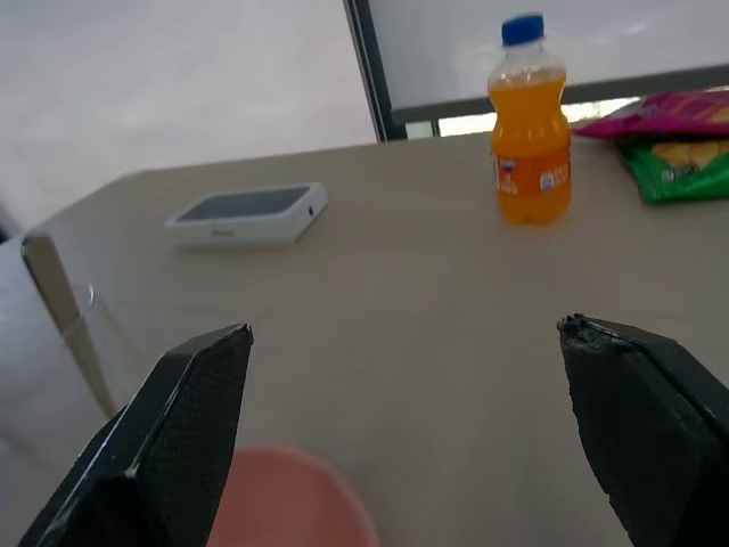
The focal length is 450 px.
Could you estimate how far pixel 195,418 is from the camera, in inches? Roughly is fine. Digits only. 3
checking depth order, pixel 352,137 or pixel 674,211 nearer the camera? pixel 674,211
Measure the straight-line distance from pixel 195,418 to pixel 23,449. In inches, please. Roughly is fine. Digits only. 14
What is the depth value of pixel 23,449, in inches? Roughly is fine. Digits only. 13
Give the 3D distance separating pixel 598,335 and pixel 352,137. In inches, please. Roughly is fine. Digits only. 34
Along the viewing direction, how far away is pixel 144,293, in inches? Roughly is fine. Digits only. 19
